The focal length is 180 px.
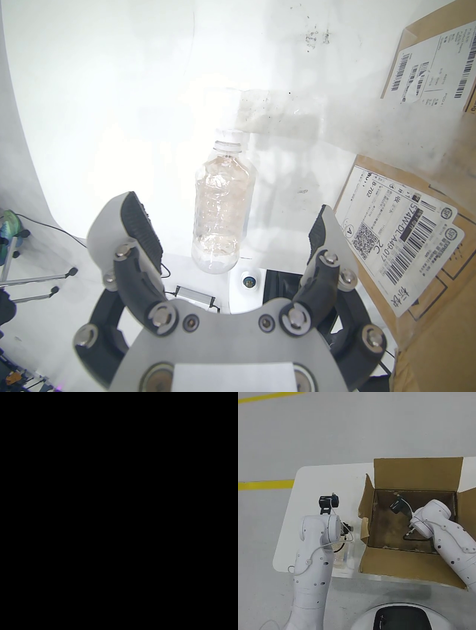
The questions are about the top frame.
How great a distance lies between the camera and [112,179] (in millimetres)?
258

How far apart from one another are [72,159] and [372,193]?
15.57 inches

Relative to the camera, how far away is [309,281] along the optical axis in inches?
2.95

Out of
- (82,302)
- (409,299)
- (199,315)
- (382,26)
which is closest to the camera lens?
(199,315)

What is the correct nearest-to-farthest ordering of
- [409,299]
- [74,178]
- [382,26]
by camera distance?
1. [409,299]
2. [382,26]
3. [74,178]

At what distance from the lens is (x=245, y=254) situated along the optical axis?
294 mm

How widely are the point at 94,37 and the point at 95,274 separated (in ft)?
5.431

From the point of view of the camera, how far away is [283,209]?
0.253 meters

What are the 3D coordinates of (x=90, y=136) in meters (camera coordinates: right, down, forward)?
(-0.207, -0.083, 0.234)

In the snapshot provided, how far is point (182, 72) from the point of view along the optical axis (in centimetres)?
19.4

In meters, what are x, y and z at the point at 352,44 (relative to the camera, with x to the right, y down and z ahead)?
(0.115, -0.152, 0.171)

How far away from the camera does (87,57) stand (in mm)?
192

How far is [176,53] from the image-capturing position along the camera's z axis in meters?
0.187

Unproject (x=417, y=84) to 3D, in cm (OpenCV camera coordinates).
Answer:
(15.1, -9.3, 14.0)

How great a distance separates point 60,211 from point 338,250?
0.424m

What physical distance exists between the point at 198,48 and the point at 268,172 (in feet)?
0.521

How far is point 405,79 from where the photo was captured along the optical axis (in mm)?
155

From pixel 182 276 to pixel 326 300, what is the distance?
4.259ft

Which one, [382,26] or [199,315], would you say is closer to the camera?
[199,315]

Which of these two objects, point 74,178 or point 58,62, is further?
point 74,178

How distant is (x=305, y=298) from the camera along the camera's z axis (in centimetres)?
6.7

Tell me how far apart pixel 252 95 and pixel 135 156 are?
0.176 meters

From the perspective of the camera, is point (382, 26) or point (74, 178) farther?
point (74, 178)
